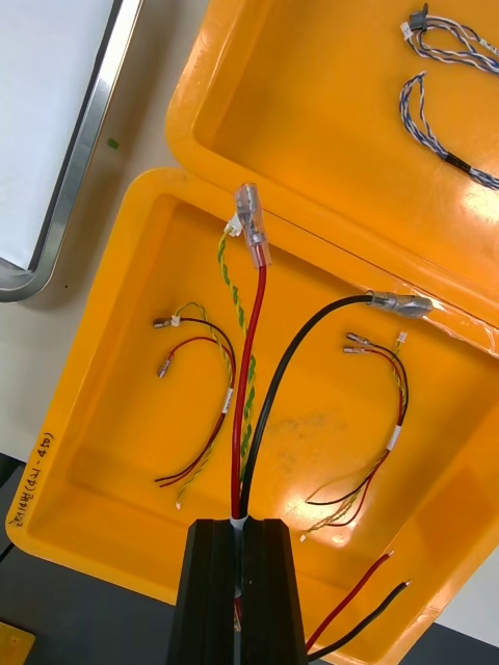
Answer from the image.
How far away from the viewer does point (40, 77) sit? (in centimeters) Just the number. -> 26.8
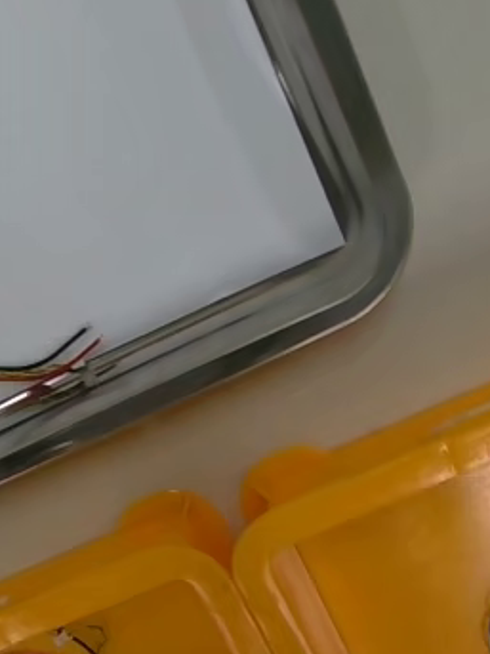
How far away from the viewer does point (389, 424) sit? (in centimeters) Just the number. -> 34.2
